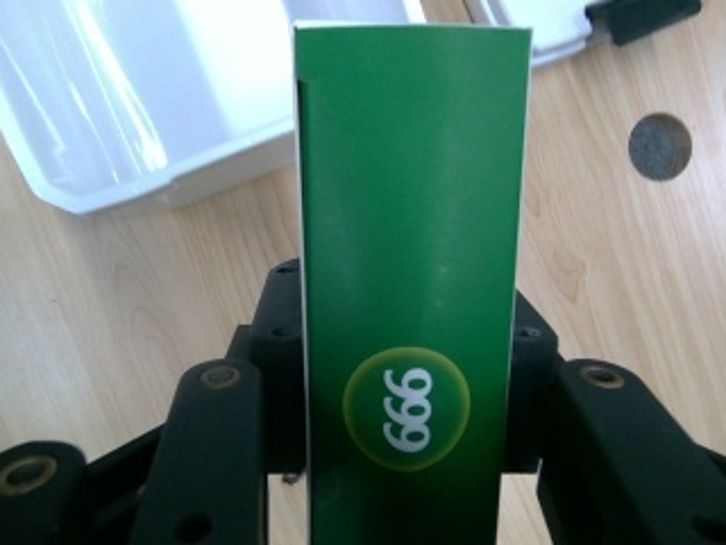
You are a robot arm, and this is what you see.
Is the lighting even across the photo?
No, the upper left is very bright with glare on the white plastic, while the gripper at the bottom is dark.
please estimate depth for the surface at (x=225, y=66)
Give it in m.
0.320 metres
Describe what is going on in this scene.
A black gripper is holding a green carton marked with white digits in a circle above a light wooden surface. A white plastic container sits at the upper left, and part of another white item with a dark piece attached is at the upper right. There is also a round dark spot, which looks like a hole, on the right side of the surface.
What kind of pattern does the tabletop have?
Light wood grain
